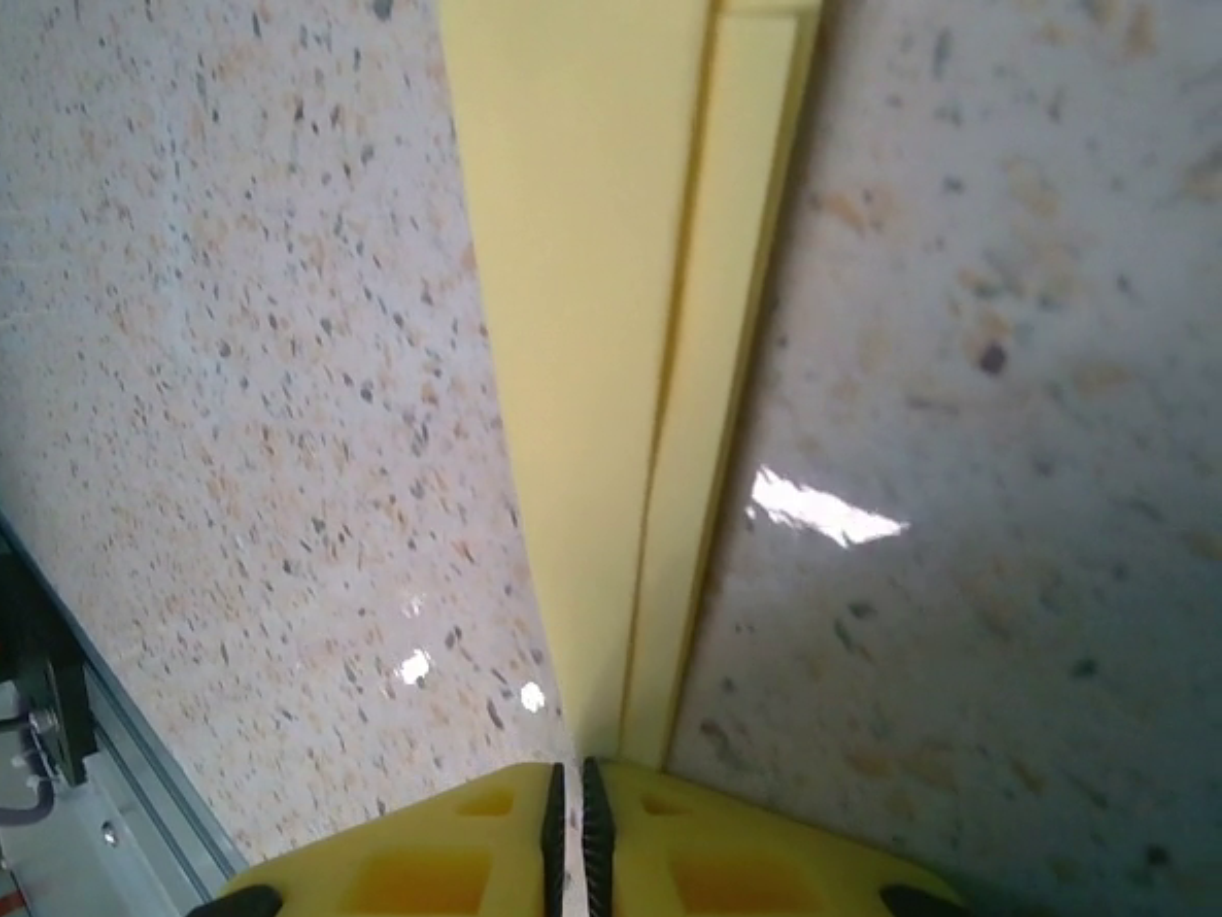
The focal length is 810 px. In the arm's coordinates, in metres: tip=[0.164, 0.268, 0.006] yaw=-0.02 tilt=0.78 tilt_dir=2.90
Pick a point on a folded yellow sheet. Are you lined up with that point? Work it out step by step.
Folded yellow sheet: pixel (604, 310)
Spot straight below the gripper: (596, 789)
Error right in the image ≈ 0.004 m
Error up in the image ≈ 0.055 m
Image right, in the arm's axes = (cos(yaw), sin(yaw)) = (cos(-0.02), sin(-0.02)) = (1.000, -0.020)
Image up, in the arm's axes = (-sin(yaw), cos(yaw)) = (0.020, 1.000)
Move = error right * image right + error up * image up = 0.004 * (1.000, -0.020) + 0.055 * (0.020, 1.000) = (0.005, 0.055) m
New position = tip + move = (0.164, 0.268) + (0.005, 0.055) = (0.169, 0.323) m
Length of the move = sqrt(0.005^2 + 0.055^2) = 0.055 m
Lined up (within 0.02 m)? 0.055 >= 0.02, so no
